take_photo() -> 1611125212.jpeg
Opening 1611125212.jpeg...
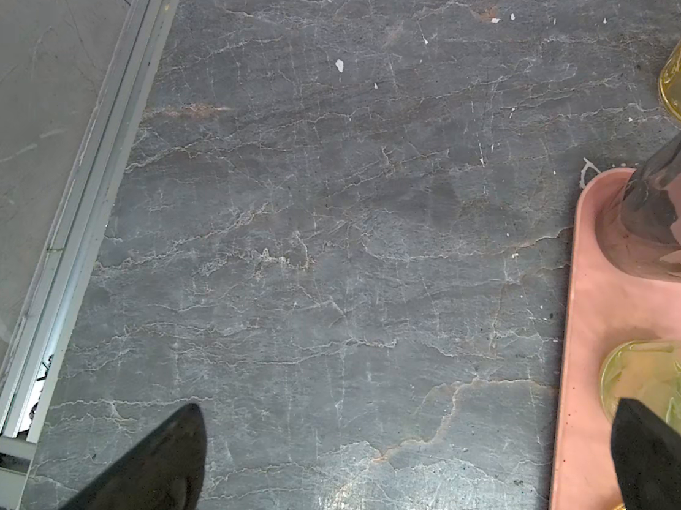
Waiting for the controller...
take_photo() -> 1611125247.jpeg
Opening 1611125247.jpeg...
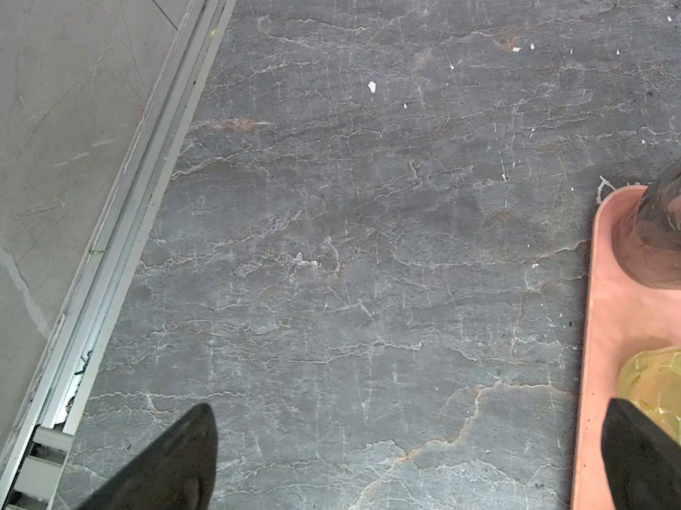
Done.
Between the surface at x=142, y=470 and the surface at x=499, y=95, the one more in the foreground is the surface at x=142, y=470.
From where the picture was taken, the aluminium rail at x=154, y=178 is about 37.5 centimeters away.
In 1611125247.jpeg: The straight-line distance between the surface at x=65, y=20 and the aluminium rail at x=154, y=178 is 12.9 centimeters.
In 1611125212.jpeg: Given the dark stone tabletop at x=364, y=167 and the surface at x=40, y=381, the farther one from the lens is the surface at x=40, y=381.
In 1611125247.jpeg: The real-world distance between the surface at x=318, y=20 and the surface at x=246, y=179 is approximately 15.3 centimeters.
